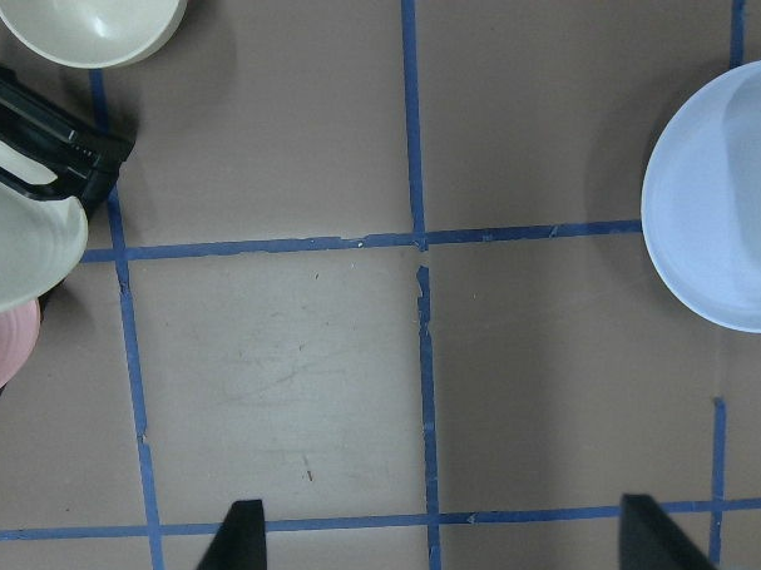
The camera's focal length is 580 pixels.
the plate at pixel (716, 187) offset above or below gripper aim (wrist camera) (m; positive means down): -0.11
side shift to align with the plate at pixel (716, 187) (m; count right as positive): 0.24
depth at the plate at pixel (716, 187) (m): 0.45
